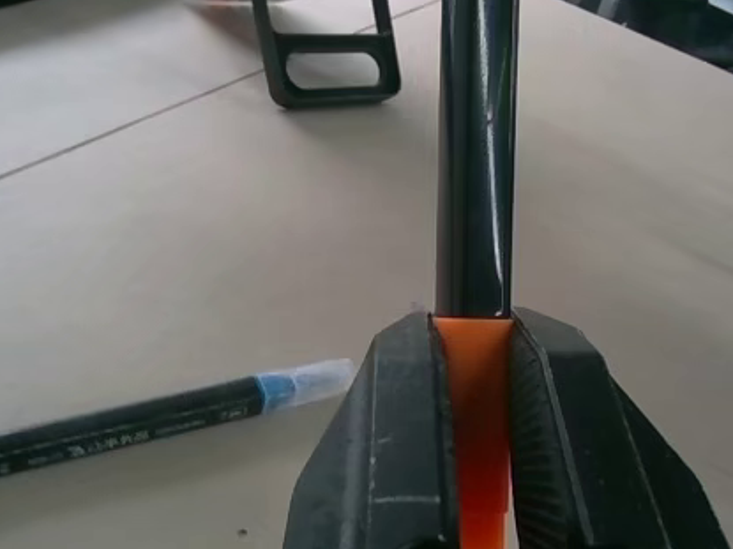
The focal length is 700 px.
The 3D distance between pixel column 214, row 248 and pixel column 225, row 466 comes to 9.2 centimetres.
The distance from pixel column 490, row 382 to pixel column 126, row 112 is 26.1 centimetres.
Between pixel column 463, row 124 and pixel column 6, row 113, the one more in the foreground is pixel column 463, row 124.
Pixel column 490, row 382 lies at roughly 9.1 centimetres from the camera.
